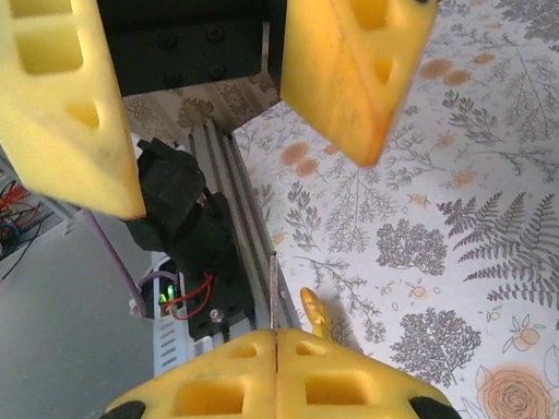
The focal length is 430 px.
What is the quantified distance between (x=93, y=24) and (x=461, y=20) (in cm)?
60.6

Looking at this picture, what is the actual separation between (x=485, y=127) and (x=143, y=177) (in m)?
0.336

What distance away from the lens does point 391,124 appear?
0.284 ft

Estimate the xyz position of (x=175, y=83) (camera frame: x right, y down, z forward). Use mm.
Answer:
(-36, -44, 146)

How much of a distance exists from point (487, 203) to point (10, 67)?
0.373 meters

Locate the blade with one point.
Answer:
[273,294]

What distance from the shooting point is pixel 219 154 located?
0.640 m

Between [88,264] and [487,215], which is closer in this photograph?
[487,215]

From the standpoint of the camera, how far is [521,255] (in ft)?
1.067

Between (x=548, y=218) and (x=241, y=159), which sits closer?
(x=548, y=218)

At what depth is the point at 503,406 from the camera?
10.66 inches

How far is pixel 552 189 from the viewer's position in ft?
1.137

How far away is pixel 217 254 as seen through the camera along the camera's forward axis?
461 mm

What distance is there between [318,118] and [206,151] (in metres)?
0.570

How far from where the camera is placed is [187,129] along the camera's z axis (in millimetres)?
730

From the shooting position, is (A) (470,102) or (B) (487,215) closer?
(B) (487,215)

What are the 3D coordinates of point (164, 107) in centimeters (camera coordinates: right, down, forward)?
(-19.2, -17.0, 69.8)

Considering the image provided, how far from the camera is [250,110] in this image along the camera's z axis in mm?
735
